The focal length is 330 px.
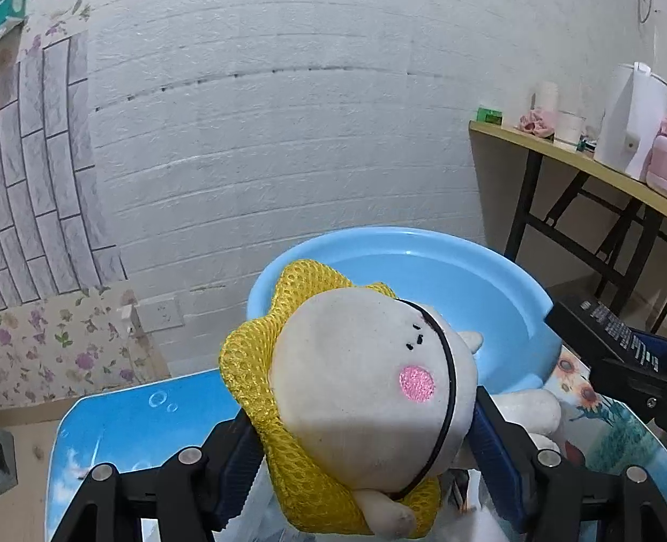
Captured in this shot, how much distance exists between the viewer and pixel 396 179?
77.1 centimetres

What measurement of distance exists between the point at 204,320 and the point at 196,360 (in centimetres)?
14.4

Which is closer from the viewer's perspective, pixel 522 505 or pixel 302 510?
pixel 522 505

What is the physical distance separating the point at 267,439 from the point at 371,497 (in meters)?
0.04

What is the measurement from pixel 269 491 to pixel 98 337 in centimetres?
78.6

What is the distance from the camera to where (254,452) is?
3.29 inches

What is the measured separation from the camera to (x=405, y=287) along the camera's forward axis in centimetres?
35.8

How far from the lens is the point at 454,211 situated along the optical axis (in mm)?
869

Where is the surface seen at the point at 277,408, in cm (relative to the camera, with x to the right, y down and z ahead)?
(-1.7, 3.9, 8.8)

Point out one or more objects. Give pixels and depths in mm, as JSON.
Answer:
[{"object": "white plush toy", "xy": [366, 401], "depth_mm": 82}, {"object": "blue plastic basin", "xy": [500, 289], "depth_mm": 297}]

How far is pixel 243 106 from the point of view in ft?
1.92

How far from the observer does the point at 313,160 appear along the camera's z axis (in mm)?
689

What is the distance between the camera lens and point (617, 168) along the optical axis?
1.283 feet

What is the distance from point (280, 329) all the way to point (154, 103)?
0.64 m

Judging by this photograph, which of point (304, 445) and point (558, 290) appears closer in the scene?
point (304, 445)

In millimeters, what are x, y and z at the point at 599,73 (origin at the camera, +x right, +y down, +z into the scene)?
(905, -751, 716)

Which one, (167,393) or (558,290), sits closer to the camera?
(167,393)

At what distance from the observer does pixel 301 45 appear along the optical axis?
21.68 inches
